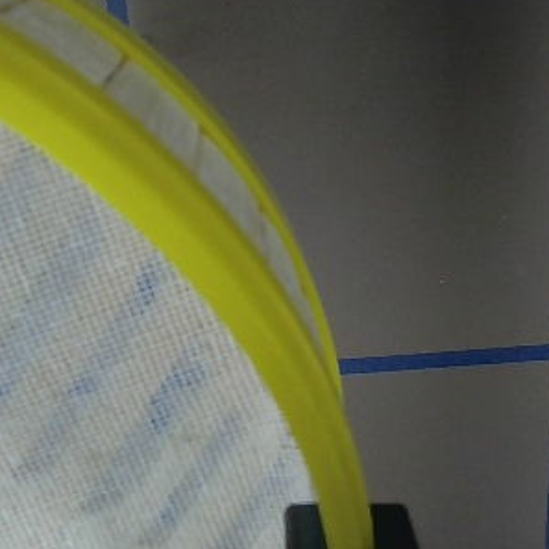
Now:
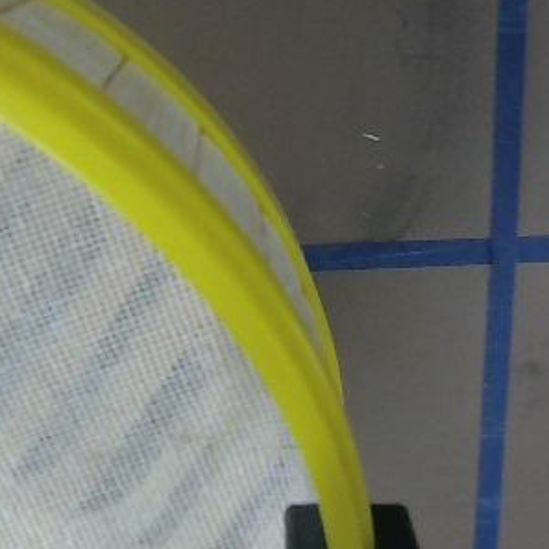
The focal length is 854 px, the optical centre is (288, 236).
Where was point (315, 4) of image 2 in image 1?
out of view
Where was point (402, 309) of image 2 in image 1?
out of view
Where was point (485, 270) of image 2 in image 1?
out of view
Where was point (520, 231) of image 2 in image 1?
out of view
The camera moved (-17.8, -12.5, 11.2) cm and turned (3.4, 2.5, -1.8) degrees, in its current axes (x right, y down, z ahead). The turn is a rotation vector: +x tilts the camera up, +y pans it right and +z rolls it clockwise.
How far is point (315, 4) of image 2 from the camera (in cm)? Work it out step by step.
In image 1: out of view, so can't triangulate
Estimated depth ~ 27.6 cm
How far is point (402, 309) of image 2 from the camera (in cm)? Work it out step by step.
In image 1: out of view, so can't triangulate
Estimated depth ~ 30.8 cm
